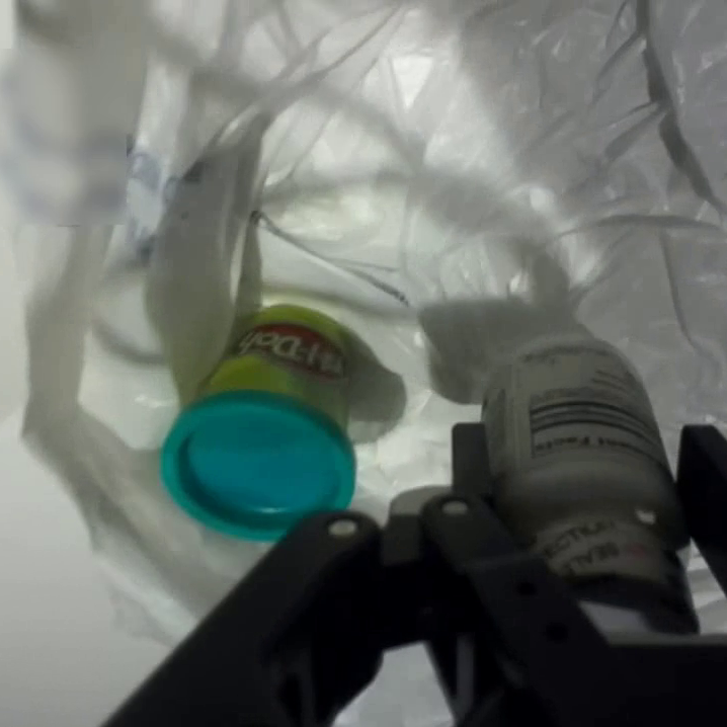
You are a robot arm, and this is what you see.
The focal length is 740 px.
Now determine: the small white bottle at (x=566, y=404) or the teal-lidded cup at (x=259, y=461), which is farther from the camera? I'd go with the teal-lidded cup.
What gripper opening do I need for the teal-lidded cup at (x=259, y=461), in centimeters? The teal-lidded cup at (x=259, y=461): about 4.5 centimeters.
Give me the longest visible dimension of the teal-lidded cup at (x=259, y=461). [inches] Somewhere around 2.5 inches.
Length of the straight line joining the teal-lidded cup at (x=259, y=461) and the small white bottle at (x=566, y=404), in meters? Roughly 0.081 meters in a straight line.
